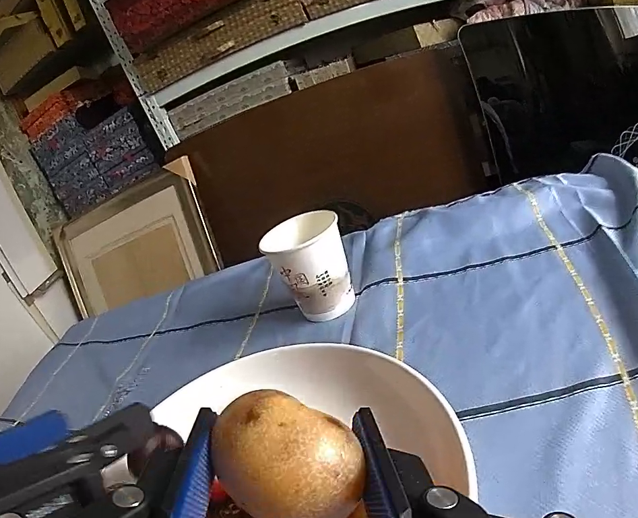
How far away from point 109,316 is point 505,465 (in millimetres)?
578

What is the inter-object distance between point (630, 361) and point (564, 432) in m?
0.07

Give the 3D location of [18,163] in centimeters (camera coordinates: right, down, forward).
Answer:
(-116.1, -42.3, 129.3)

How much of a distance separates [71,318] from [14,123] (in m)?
0.85

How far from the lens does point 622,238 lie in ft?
0.98

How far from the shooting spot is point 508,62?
0.87m

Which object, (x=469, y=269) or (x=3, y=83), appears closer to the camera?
(x=469, y=269)

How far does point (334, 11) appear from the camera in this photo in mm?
987

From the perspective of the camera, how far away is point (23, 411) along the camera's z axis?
1.382ft

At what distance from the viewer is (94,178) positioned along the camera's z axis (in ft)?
4.58

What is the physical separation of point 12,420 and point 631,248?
71.3 centimetres

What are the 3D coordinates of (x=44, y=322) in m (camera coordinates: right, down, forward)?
(-1.030, 0.213, 1.304)

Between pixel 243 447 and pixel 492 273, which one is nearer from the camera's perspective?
pixel 243 447

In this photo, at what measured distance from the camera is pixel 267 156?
3.912ft

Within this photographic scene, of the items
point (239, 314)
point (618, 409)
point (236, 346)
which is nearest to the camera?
point (618, 409)

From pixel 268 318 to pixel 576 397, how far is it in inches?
11.76

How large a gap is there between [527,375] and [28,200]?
5.568 ft

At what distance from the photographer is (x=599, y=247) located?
31.2 centimetres

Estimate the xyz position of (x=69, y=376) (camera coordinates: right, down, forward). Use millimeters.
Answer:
(-336, 150, 469)

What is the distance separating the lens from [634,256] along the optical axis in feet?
0.89

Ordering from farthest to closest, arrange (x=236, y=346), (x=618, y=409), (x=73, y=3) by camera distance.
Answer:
(x=73, y=3)
(x=236, y=346)
(x=618, y=409)

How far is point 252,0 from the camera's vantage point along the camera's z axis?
38.68 inches

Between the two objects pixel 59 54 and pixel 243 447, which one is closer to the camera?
pixel 243 447
